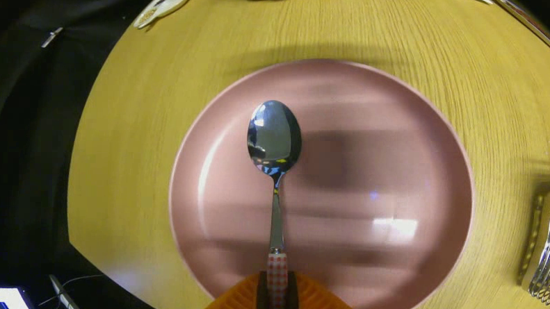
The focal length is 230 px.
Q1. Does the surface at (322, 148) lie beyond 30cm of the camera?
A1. Nope.

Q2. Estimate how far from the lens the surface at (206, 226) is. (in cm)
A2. Approx. 16.0cm.

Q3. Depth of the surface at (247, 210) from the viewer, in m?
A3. Approx. 0.156m.

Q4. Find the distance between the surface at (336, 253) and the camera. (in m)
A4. Approx. 0.130m.

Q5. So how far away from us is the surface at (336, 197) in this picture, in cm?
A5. Approx. 14.0cm.

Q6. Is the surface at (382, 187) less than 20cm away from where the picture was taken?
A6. Yep.

